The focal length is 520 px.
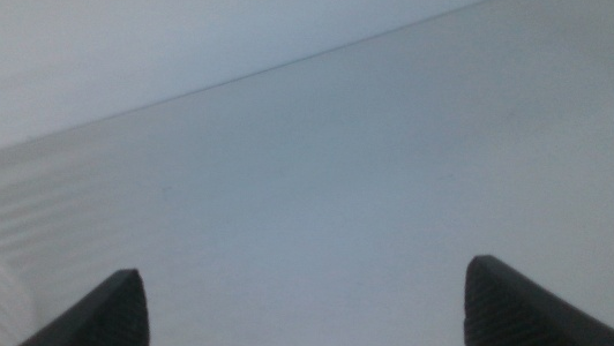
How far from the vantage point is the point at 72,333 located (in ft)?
0.28

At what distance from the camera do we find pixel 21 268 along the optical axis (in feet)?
1.60

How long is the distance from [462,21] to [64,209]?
0.52 metres

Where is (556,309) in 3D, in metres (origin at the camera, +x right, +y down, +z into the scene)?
(0.043, 0.024, 0.092)

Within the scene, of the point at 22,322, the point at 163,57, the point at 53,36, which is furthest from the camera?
the point at 163,57

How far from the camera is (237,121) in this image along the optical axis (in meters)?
0.58

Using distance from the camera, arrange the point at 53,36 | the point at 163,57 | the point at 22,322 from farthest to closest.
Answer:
the point at 163,57 > the point at 53,36 > the point at 22,322

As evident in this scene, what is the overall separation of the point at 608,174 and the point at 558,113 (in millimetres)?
88

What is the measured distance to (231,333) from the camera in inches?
17.18

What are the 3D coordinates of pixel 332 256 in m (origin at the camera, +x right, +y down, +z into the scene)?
(0.023, 0.076, 0.475)

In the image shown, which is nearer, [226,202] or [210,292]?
[210,292]

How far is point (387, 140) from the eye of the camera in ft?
1.84

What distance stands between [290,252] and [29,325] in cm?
22.5

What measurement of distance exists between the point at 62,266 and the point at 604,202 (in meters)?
0.51

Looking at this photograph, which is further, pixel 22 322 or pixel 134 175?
pixel 134 175

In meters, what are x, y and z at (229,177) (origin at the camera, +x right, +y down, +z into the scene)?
(-0.080, 0.004, 0.537)

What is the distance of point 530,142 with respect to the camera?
54.8 cm

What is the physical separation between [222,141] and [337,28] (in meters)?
0.18

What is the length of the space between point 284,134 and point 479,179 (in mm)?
207

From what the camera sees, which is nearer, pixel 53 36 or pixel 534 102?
pixel 53 36

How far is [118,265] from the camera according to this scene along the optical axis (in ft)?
1.58

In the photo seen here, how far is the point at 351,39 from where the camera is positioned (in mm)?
618

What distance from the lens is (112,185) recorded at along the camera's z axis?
1.766 ft
